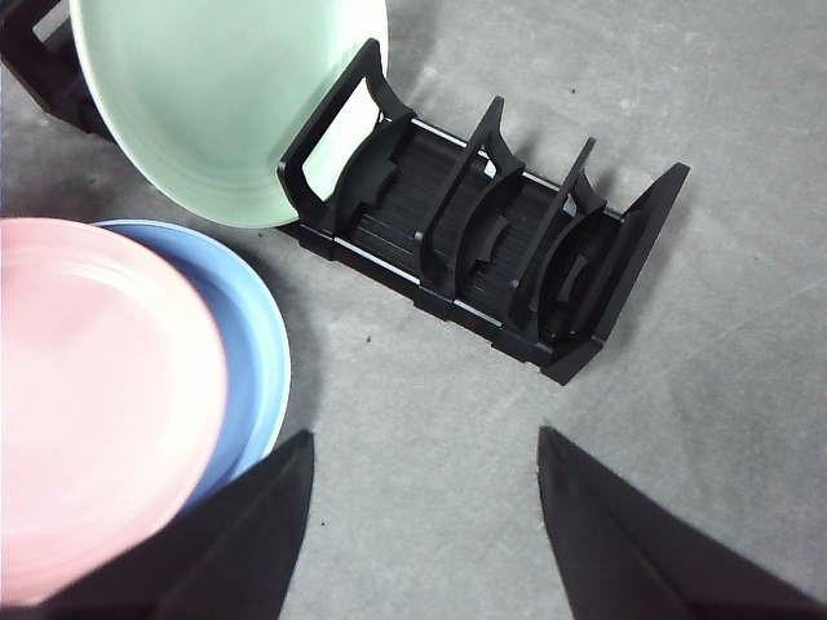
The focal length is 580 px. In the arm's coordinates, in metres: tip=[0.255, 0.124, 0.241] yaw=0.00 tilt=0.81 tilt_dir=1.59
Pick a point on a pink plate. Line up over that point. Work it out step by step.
Pink plate: pixel (92, 402)
Where the gripper would land: (430, 532)
Offset right in the image ≈ -0.185 m
Offset up in the image ≈ 0.064 m
Image right, in the arm's axes = (cos(yaw), sin(yaw)) = (cos(0.00), sin(0.00)) = (1.000, 0.000)
Image up, in the arm's axes = (-sin(yaw), cos(yaw)) = (0.000, 1.000)
Move = offset right × image right + offset up × image up = -0.185 × (1.000, 0.000) + 0.064 × (0.000, 1.000) = (-0.185, 0.064) m
New position = tip + move = (0.255, 0.124) + (-0.185, 0.064) = (0.070, 0.188) m
Length of the move = √((-0.185)² + 0.064²) = 0.196 m
Lined up already (within 0.02 m)? 0.196 ≥ 0.02, so no
